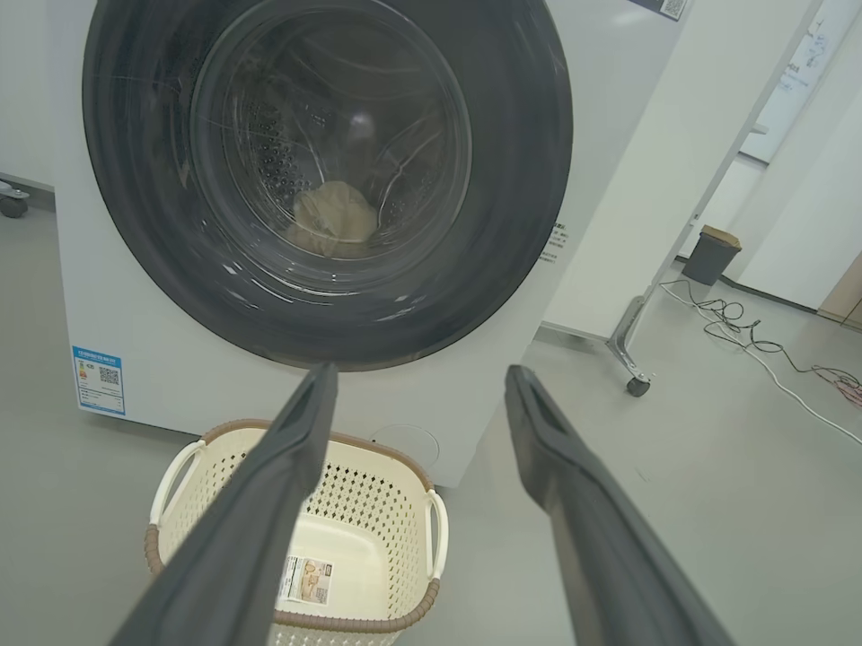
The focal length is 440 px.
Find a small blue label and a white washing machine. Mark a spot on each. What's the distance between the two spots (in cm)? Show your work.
Small blue label: at (97, 366), depth ≈ 56.6 cm
White washing machine: at (293, 236), depth ≈ 54.6 cm
Offset across the image ≈ 31.4 cm
Depth offset = 56.6 - 54.6 = 2.0 cm
Straight-line distance = √(offset across the image² + depth offset²) = √(31.4² + 2.0²) = 31.5 cm
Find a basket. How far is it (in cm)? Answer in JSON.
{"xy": [368, 532], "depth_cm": 57.9}
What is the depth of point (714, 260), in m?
2.98
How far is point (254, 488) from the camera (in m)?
0.07
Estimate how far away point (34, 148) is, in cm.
97.8
